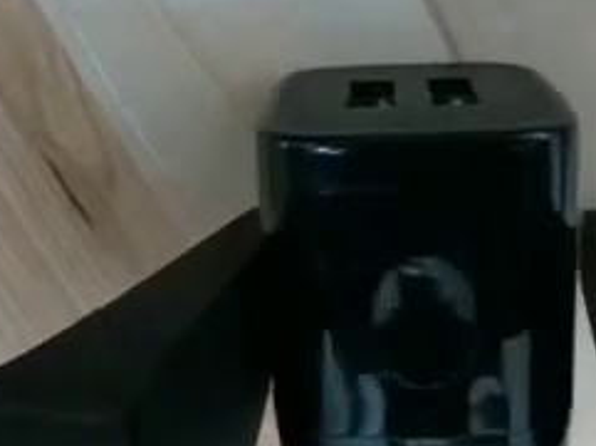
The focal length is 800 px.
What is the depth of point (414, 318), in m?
0.084
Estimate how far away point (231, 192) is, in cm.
10.1
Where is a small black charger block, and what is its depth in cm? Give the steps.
Location: (416, 152)
Edges: (273, 276), (574, 276)
Span in pixels = 574 − 273 = 301 px
Real span ≈ 3.2 cm
Depth = focal length × real span / span in pixels = 800 × 3.2 / 301 = 8.5 cm
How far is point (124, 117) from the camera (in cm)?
9.8
